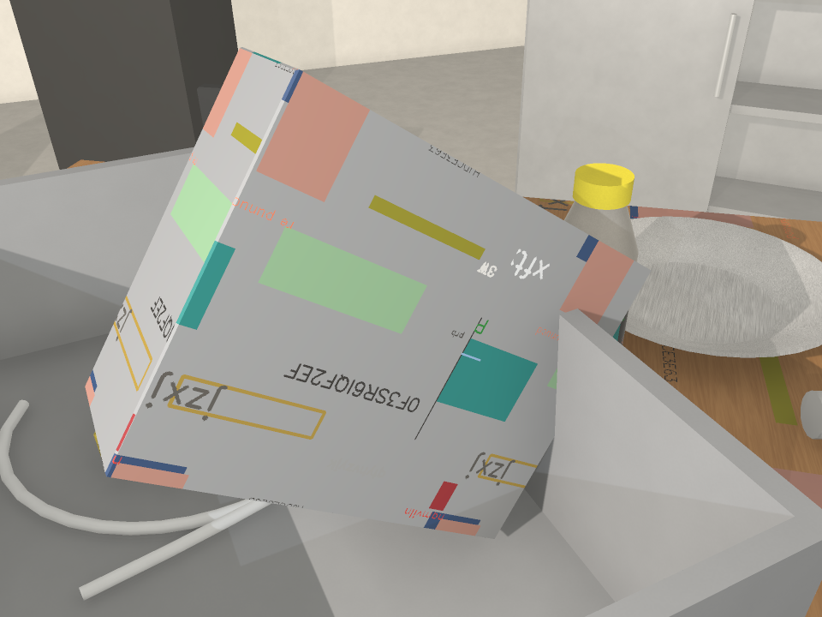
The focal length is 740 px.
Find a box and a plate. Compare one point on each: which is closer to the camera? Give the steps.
Box: at (344, 318), depth: about 26.2 cm
Plate: at (724, 290), depth: about 54.2 cm
Comparison: 26.2 < 54.2
Closer: box
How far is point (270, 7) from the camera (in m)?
3.248
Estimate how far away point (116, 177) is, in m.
0.460
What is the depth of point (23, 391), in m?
0.459
